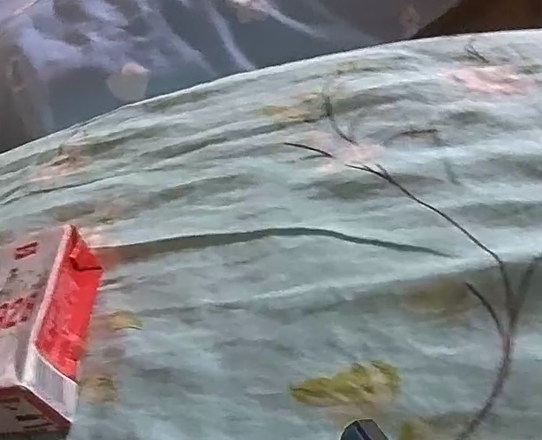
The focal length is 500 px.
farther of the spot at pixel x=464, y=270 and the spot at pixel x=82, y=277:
spot at pixel x=82, y=277
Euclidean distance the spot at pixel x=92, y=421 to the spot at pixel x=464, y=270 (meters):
0.141
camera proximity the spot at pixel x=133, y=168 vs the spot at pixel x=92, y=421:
spot at pixel x=92, y=421
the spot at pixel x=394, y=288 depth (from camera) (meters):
0.164
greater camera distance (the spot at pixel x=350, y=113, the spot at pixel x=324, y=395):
spot at pixel x=350, y=113
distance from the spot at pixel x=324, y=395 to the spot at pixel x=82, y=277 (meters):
0.117
